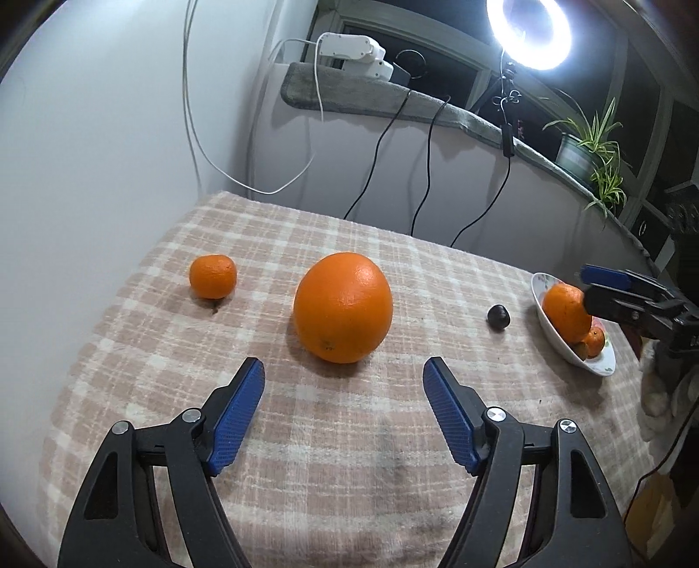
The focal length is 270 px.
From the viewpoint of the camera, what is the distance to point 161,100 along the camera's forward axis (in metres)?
0.15

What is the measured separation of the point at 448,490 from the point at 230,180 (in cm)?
47.8

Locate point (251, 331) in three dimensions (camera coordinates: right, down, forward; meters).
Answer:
(-0.065, 0.029, 0.180)

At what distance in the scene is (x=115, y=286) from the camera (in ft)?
0.53

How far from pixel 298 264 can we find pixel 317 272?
8.7 cm

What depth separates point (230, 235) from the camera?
0.25 m

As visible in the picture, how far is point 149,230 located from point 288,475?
0.768 feet

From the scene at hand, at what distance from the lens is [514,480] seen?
0.147ft

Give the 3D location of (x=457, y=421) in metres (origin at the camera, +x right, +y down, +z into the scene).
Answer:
(0.038, 0.044, 0.077)

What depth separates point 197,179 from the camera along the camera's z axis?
27.6cm

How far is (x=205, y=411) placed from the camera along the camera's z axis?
0.245 ft

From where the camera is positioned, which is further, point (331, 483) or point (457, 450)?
point (331, 483)

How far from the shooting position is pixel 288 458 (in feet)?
0.40

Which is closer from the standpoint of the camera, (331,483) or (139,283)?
(331,483)

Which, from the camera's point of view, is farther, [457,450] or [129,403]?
[129,403]

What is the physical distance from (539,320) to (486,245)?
33.5cm

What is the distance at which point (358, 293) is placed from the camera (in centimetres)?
15.3

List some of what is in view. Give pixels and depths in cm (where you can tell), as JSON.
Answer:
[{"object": "potted spider plant", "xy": [587, 149]}, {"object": "ring light", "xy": [531, 33]}, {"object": "bench", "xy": [350, 458], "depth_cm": 12.9}, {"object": "white cable", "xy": [190, 113]}, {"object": "white power adapter", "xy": [350, 45]}, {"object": "curved grey stone ledge", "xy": [371, 102], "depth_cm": 36.7}]
